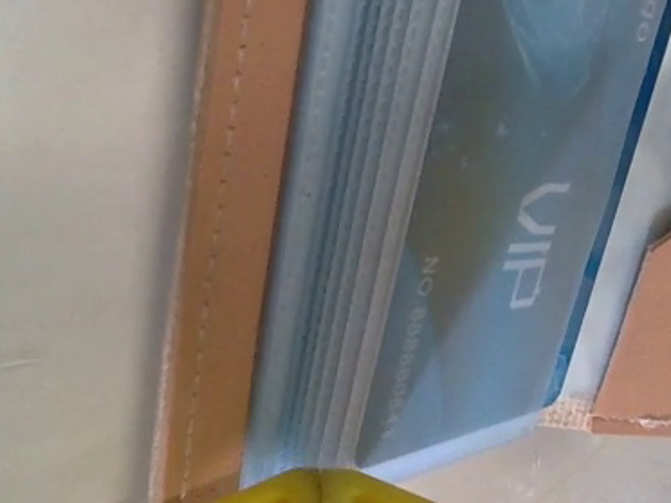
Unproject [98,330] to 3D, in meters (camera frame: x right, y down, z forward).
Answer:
(-0.028, 0.009, 0.081)

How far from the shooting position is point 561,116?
10.4 centimetres

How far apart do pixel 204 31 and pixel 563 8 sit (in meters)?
0.049

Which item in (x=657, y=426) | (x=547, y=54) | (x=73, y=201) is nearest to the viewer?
(x=73, y=201)

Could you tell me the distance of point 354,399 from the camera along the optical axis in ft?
0.306

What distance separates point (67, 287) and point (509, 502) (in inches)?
5.38

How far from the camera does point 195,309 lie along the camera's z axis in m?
0.081

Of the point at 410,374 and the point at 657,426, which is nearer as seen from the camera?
the point at 410,374

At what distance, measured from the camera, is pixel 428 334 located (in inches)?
3.92

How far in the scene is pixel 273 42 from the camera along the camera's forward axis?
0.076 m

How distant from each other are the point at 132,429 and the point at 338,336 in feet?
0.094

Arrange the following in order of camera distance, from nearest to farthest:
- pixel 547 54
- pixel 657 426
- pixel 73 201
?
pixel 73 201, pixel 547 54, pixel 657 426

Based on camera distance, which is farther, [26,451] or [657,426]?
[657,426]

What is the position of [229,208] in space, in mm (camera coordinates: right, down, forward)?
(-12, -5, 79)

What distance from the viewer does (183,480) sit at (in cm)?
8.8

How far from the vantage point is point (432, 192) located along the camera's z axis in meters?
0.090

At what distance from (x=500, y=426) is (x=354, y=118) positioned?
6.7 cm

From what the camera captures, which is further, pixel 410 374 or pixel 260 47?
pixel 410 374

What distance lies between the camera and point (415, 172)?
0.287 feet

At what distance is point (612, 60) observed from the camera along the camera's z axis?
0.109m

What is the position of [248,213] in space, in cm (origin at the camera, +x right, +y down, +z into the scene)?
(-1.0, -0.4, 8.1)

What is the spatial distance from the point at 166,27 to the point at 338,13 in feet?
0.062
